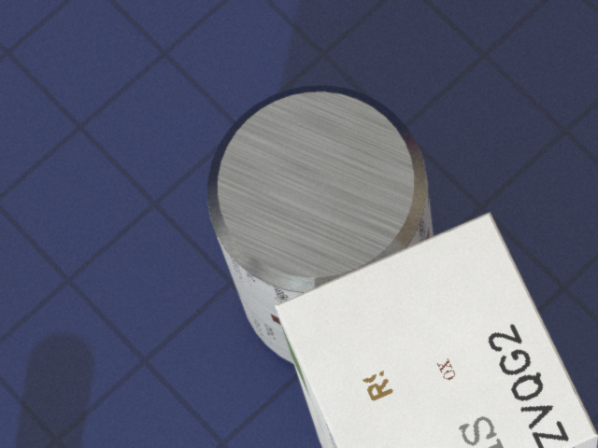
[request] If you measured straight from the can at column 313, row 196 to the spot at pixel column 227, row 233 with a ruler, what would you get? In cm, please. Tell me briefly.
[reply] Roughly 3.1 cm in a straight line.
[request] Determine whether the spot at pixel column 135, row 238 or the spot at pixel column 302, row 343 is closer to the camera. Tell me briefly.
[reply] The nearer one is the spot at pixel column 302, row 343.
[request] Compared with the spot at pixel column 318, row 52, is the can at column 313, row 196 farther from the camera? Return a boolean.
[reply] False
[request] What's the camera's distance to the spot at pixel column 217, row 218? In cm, please. Tell me briefly.
[reply] The spot at pixel column 217, row 218 sits about 80.7 cm away.
[request] How much distance separates the camera from the spot at pixel column 127, row 307? In cm, please. Tell me briefly.
[reply] 91.4 cm from the camera.
[request] How far is the spot at pixel column 135, row 238 away from the spot at pixel column 302, row 343? In cm, please. Tell me briefly.
[reply] Looks like 21.5 cm.
[request] The spot at pixel column 357, row 185 is how far from the camera? In cm, please. Tell me briefly.
[reply] Roughly 80.5 cm from the viewpoint.
[request] what depth is the spot at pixel column 227, row 233 at
In cm, please. Tell me briefly.
[reply] Around 80.4 cm.
